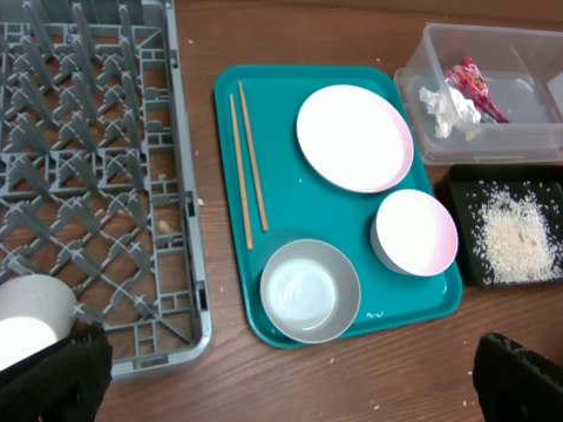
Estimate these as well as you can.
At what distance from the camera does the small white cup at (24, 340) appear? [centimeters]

30.3 cm.

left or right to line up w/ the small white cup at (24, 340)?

Left.

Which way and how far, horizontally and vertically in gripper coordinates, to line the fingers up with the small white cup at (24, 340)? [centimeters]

Left by 21.7 cm, then down by 15.4 cm.

